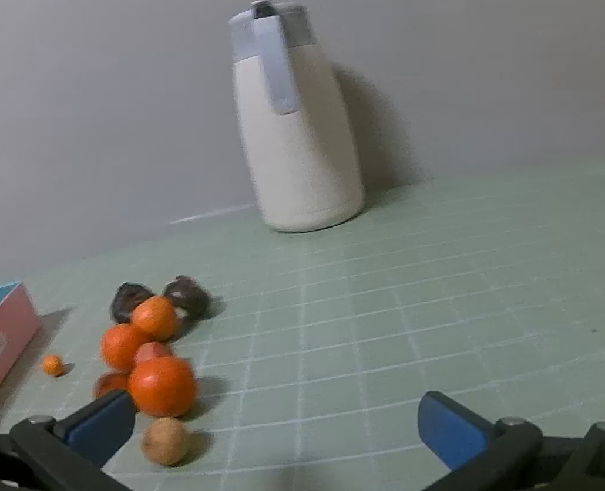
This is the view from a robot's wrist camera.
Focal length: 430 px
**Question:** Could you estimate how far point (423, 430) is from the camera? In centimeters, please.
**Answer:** 12.2 cm

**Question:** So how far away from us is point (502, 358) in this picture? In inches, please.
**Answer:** 9.2 in

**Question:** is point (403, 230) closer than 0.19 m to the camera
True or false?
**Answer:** false

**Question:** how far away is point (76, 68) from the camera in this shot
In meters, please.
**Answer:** 0.568 m

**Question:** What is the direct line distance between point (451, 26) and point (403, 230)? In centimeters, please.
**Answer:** 31.8 cm

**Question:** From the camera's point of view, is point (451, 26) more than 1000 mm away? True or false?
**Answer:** false

